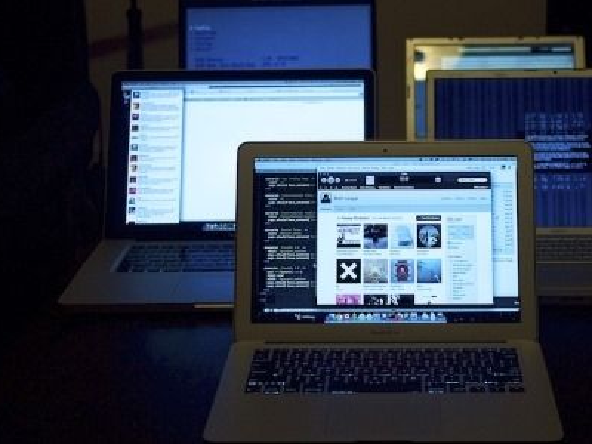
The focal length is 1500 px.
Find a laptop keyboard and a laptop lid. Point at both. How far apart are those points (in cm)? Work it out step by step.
Laptop keyboard: pixel (385, 372), depth ≈ 154.4 cm
Laptop lid: pixel (384, 241), depth ≈ 162.1 cm
Offset across the image ≈ 13.3 cm
Depth offset = 162.1 - 154.4 = 7.7 cm
Total distance = √(offset across the image² + depth offset²) = √(13.3² + 7.7²) = 15.4 cm
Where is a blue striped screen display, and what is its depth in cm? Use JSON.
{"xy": [579, 144], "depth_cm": 189.3}
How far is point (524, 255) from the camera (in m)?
1.620
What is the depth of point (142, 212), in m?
1.864
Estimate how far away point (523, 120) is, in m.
1.898
